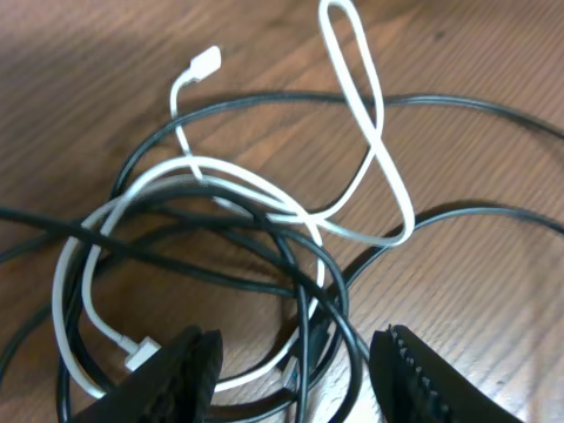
In image space from the wrist cam, does the gripper go up or down toward the white plug near (207,62)? Use a full sentence.
Seen from the hand camera, aiming at the white plug near (207,62) calls for a shift up.
How far past the fingertips, in the pointing direction, is the white plug near (207,62) (mm)? Use a full sentence.
The fingertips would draw even with the white plug near (207,62) after a forward move of 140 mm.
how far sideways is the white plug near (207,62) from the tool tip
Report lengths in mm. Use a full sentence.
Laterally, the white plug near (207,62) lies away from the gripper tips by 46 mm to the left.
